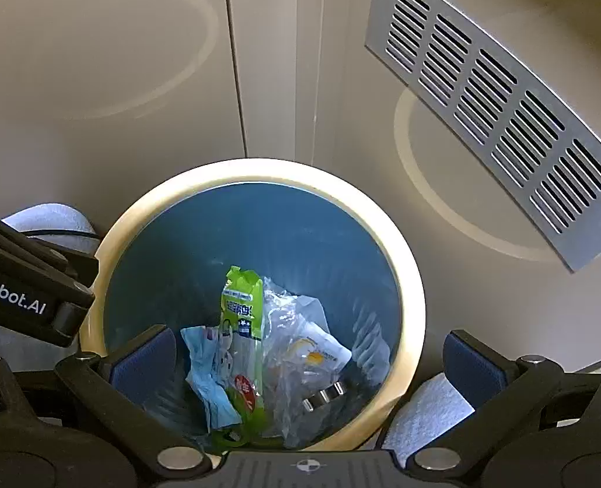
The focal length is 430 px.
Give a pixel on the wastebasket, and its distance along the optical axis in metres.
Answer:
(407, 306), 0.366 metres

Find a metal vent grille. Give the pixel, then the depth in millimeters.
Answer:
(496,113), 246 millimeters

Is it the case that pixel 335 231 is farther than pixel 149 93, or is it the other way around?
pixel 335 231

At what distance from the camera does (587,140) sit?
191 mm

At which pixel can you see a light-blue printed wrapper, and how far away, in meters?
[210,382], 0.520 meters

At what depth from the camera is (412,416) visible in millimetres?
282

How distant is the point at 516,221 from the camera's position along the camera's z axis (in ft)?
0.913

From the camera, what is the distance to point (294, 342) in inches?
20.48

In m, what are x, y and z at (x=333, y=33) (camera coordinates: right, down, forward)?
(0.029, -0.192, 0.363)

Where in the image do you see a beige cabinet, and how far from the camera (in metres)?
(80, 14), 0.272 metres

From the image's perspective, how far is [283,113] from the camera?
0.519 m

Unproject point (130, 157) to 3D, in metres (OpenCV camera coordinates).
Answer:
(-0.183, -0.092, 0.436)

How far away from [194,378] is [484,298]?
35.9cm

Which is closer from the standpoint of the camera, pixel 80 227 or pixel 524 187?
pixel 524 187

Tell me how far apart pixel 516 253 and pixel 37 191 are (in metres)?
0.451

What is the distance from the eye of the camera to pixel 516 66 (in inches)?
8.32

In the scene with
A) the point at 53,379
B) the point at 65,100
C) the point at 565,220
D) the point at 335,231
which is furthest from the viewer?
the point at 335,231

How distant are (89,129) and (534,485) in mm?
429

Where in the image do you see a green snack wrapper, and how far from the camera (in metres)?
(241, 299), 0.493 metres

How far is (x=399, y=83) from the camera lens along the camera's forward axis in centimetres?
31.9

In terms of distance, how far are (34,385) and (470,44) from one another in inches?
10.70

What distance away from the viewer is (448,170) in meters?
0.320
